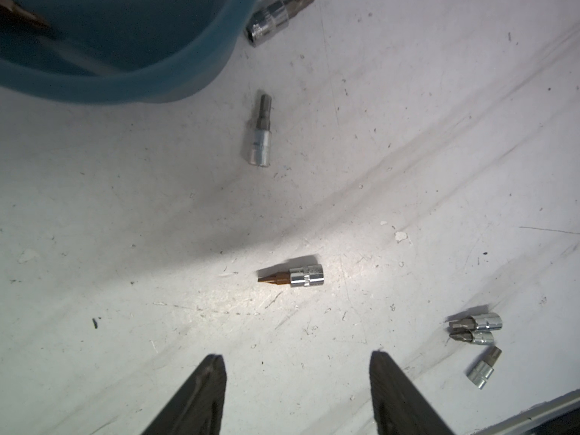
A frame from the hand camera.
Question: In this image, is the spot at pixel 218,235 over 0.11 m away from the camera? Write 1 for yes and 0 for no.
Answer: 1

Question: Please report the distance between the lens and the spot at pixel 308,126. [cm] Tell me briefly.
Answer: The spot at pixel 308,126 is at a depth of 13.7 cm.

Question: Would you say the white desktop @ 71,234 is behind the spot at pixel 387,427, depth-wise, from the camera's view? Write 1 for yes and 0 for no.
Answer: 1

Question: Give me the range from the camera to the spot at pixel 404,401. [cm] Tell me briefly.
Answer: From the viewpoint of this photo, the spot at pixel 404,401 is 6.9 cm away.

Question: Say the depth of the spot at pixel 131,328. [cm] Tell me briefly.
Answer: The camera sees the spot at pixel 131,328 at a depth of 13.9 cm.

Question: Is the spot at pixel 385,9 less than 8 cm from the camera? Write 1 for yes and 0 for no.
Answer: 0

